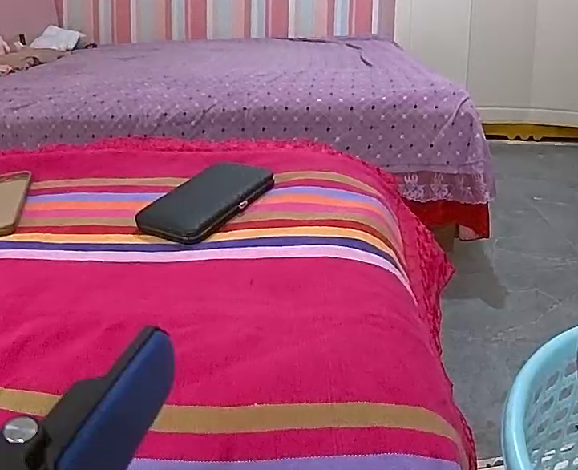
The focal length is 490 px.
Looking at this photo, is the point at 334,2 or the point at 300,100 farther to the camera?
the point at 334,2

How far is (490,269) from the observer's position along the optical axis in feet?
4.39

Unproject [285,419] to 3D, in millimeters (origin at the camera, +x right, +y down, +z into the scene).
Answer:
(-4, 100, 256)

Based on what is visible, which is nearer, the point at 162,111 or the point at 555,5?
the point at 162,111

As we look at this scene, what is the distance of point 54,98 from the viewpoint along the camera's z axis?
4.172 feet

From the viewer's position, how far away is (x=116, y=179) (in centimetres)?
56.7

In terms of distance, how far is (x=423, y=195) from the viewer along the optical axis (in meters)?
1.20

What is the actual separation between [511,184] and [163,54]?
164.2cm

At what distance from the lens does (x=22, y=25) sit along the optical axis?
2.46 m

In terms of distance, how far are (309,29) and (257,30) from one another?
330 millimetres

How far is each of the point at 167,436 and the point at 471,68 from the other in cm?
254.0

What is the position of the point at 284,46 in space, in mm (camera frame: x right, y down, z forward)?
(-37, -892, 2239)

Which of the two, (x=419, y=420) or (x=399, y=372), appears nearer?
(x=419, y=420)

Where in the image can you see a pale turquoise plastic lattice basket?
[541,458]

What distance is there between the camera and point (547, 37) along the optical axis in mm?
2247

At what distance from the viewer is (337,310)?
345 millimetres

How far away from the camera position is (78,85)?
1384mm

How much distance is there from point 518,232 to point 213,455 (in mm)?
1515
